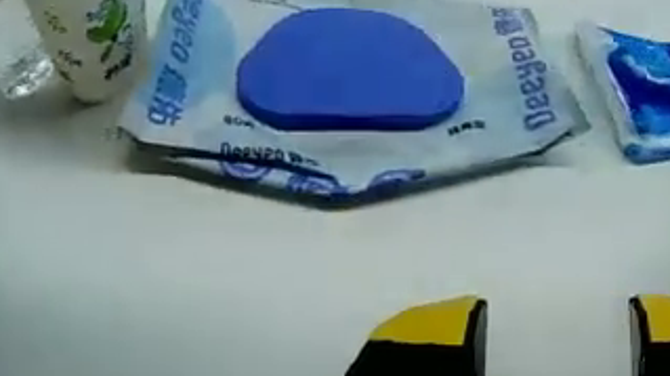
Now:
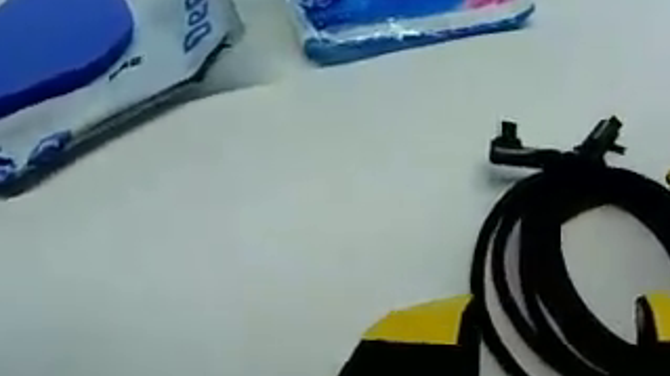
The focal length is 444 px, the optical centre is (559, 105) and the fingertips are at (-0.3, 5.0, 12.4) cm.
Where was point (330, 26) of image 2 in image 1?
[641, 134]
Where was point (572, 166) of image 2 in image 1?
out of view
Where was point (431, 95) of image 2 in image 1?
out of view
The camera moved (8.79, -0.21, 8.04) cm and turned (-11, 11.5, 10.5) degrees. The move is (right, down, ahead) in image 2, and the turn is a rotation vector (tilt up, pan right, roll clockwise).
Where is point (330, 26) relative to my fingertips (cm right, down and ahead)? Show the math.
In image 1: (641, 134)
Lens distortion: too large to triangulate
Depth by eye ≈ 16.8 cm
Right of the camera ≈ -9.7 cm
Down from the camera ≈ -3.3 cm
Offset = (right, down, depth) − fingertips = (-9.7, -3.3, 16.8) − (-0.3, 5.0, 12.4) = (-9.4, -8.3, 4.4) cm
If I closed now, would that point be between the fingertips? no
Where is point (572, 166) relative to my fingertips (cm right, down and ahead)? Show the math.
In image 1: out of view, so can't triangulate
Depth by eye ≈ 17.4 cm
Right of the camera = (x − centre x) × depth ÷ focal length = (572 − 559) × 17.4 ÷ 444 = 0.5 cm
Down from the camera = (y − centre y) × depth ÷ focal length = (166 − 105) × 17.4 ÷ 444 = 2.4 cm
Offset = (right, down, depth) − fingertips = (0.5, 2.4, 17.4) − (-0.3, 5.0, 12.4) = (0.8, -2.6, 5.0) cm
If I closed now, would that point be between the fingertips? no
